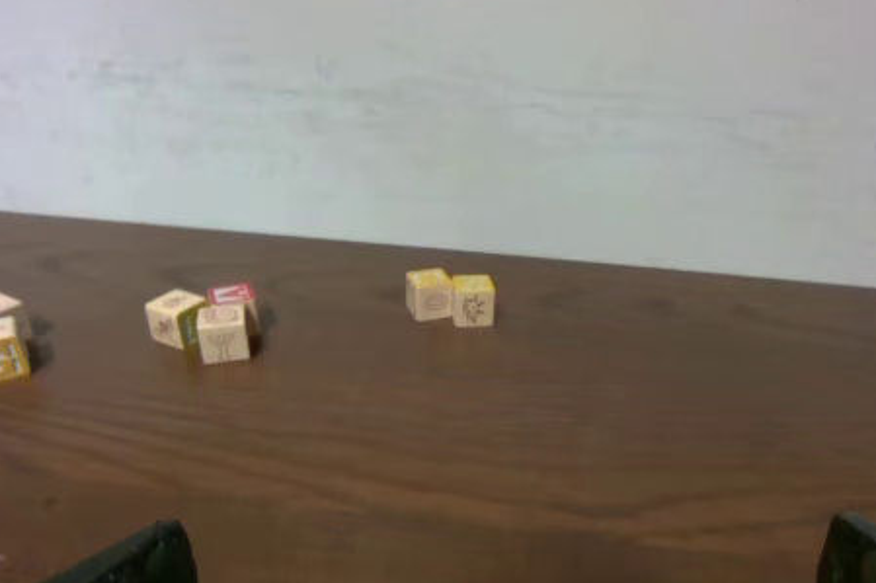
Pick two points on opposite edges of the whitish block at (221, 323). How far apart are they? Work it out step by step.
Physical size ≈ 3.8 cm
Endpoints: (219, 304), (225, 360)
Size in the image = √((225 − 219)² + (360 − 304)²) = 56 px
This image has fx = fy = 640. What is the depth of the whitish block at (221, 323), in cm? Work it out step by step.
Distance from the camera = focal length × physical size ÷ size in the image = 640 × 3.8 ÷ 56 = 43.4 cm
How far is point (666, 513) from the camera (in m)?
0.332
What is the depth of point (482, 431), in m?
0.381
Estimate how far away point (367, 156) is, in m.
0.571
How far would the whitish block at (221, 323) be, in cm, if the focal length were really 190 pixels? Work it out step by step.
Distance from the camera = focal length × physical size ÷ size in the image = 190 × 3.8 ÷ 56 = 12.9 cm
